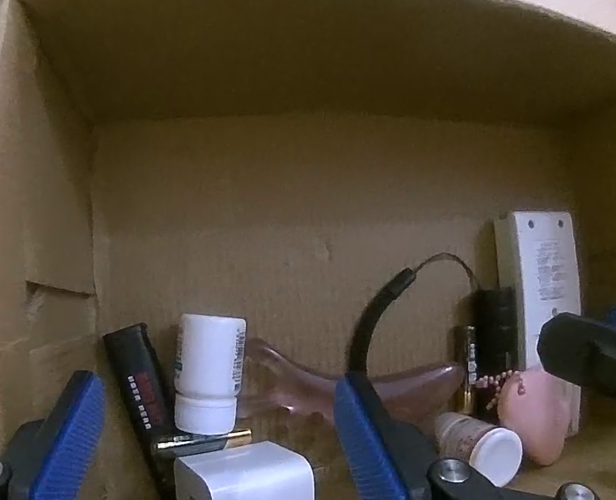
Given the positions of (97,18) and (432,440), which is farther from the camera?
(432,440)

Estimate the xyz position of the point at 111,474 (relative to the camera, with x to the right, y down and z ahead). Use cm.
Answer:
(-8.2, 9.8, 17.1)

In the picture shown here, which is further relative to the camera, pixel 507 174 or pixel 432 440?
pixel 507 174

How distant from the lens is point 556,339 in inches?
4.98

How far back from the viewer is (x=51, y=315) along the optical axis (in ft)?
0.42

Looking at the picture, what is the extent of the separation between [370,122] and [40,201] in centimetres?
15.7

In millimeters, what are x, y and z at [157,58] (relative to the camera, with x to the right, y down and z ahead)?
(-50, -68, 147)

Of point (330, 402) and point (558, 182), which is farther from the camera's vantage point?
point (558, 182)

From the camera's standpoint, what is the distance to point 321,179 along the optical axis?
0.21 metres

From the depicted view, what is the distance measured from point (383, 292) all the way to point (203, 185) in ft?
0.31

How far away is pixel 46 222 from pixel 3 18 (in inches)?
2.56

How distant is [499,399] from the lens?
7.22 inches

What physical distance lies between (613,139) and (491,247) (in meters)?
0.10

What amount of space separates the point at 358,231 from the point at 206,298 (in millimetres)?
75

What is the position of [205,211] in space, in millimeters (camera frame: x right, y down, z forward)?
(-45, -17, 200)

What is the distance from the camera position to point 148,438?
6.78 inches

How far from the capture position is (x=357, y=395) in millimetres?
106

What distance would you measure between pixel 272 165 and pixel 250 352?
0.276ft

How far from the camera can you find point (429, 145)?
22.9 centimetres

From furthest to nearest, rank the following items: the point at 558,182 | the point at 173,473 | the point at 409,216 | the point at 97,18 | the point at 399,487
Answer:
the point at 558,182
the point at 409,216
the point at 173,473
the point at 97,18
the point at 399,487

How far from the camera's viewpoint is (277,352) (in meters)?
0.20

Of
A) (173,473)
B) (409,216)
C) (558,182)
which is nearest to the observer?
(173,473)

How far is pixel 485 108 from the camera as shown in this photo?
0.22 m
